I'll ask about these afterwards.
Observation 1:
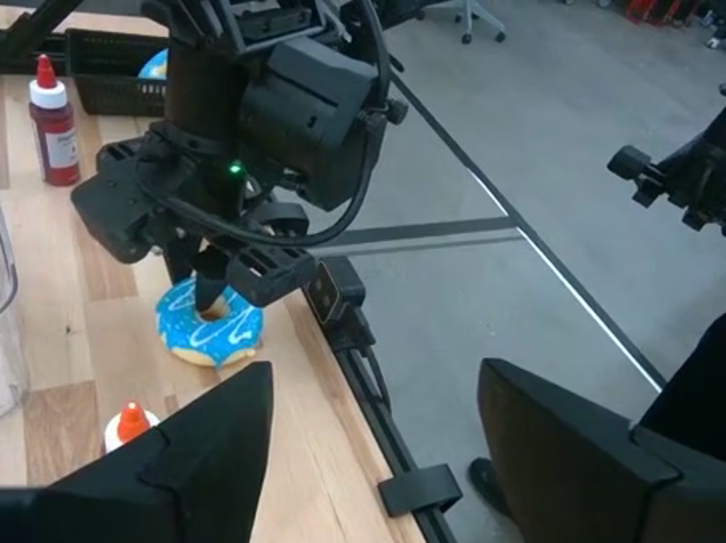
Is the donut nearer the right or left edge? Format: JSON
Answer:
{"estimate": "left"}
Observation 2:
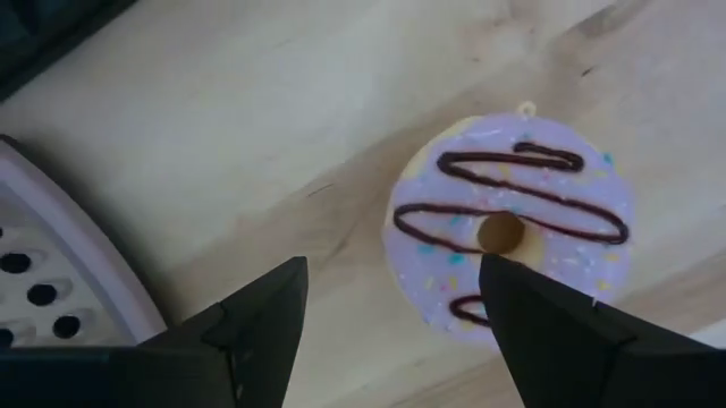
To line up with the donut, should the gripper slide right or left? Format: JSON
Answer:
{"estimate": "right"}
